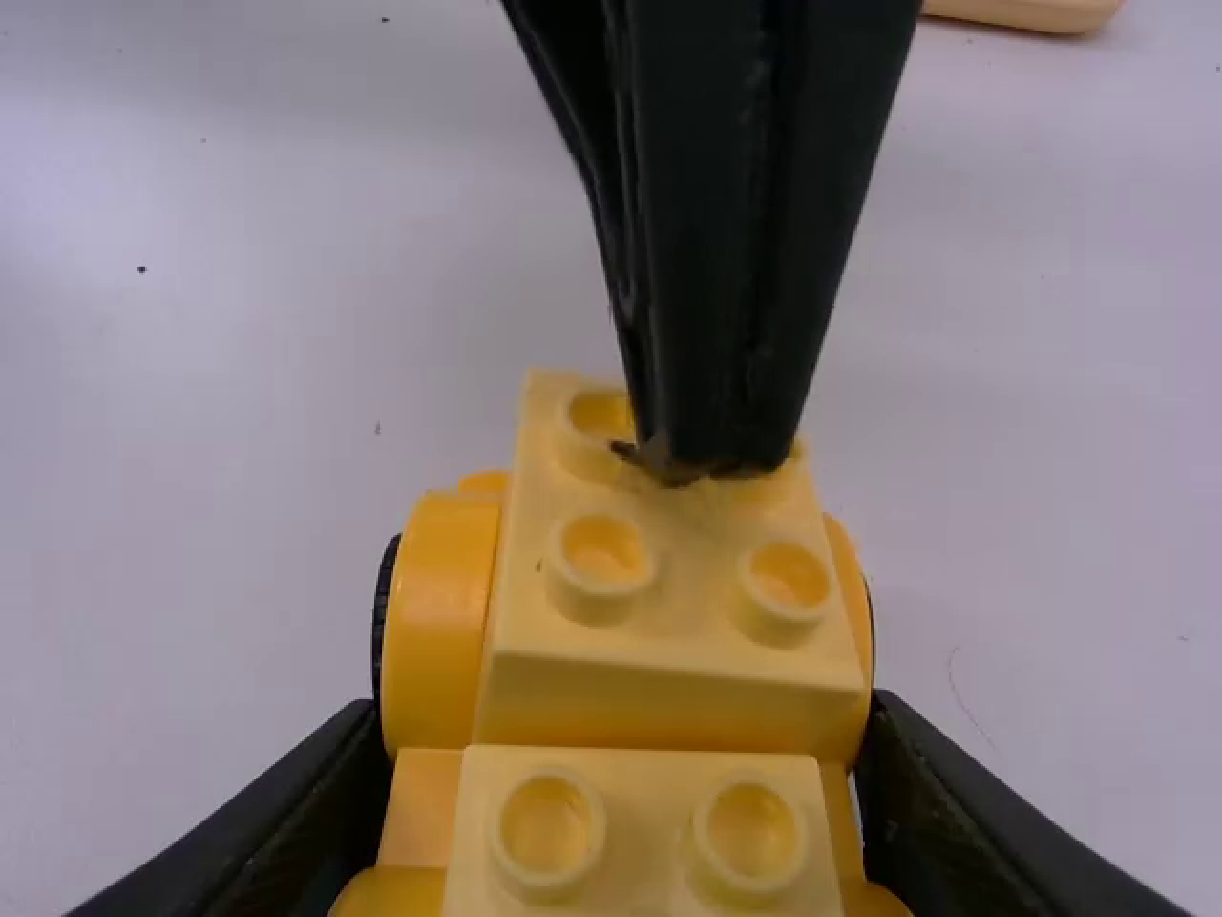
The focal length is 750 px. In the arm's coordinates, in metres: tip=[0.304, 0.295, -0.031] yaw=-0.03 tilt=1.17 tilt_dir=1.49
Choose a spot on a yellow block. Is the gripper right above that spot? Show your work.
Yellow block: at (663, 619)
Where the gripper would land: (618, 741)
Gap right in the image: about 0.000 m
Gap up in the image: about -0.002 m
Image right, in the arm's axes = (cos(yaw), sin(yaw)) = (cos(-0.03), sin(-0.03)) = (1.000, -0.030)
Image up, in the arm's axes = (-sin(yaw), cos(yaw)) = (0.030, 1.000)
Move = gap right * image right + gap up * image up = 0.000 * (1.000, -0.030) + (-0.002) * (0.030, 1.000) = (0.000, -0.002) m
Goal = tip + move = (0.304, 0.295) + (0.000, -0.002) = (0.304, 0.293) m
Distance to move = sqrt(0.000^2 + (-0.002)^2) = 0.002 m
Lined up (within 0.02 m)? 0.002 < 0.02, so yes
